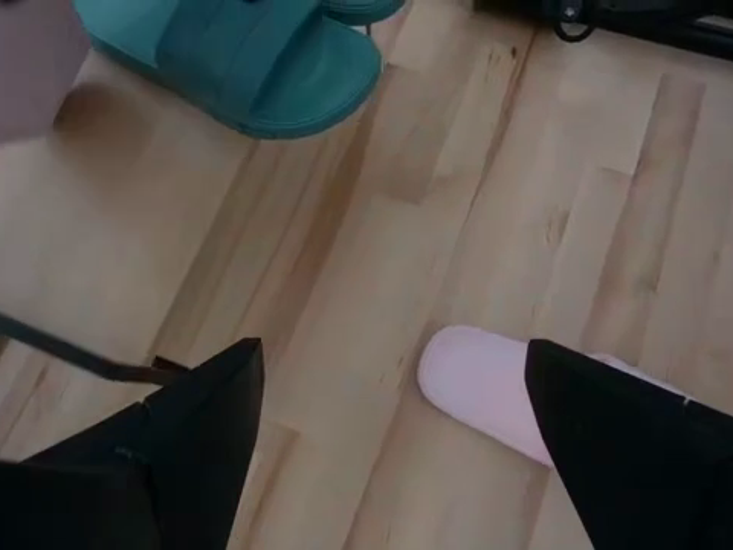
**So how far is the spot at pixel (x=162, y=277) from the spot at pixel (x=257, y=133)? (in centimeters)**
~12 centimeters.

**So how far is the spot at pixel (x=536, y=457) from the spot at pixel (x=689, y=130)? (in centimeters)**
~36 centimeters.

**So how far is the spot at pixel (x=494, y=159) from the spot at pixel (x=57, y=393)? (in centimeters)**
~48 centimeters.

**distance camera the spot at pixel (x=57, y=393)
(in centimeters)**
~45 centimeters.

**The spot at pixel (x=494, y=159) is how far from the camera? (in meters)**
~0.51 meters.

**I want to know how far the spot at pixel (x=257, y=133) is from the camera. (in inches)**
~14 inches.

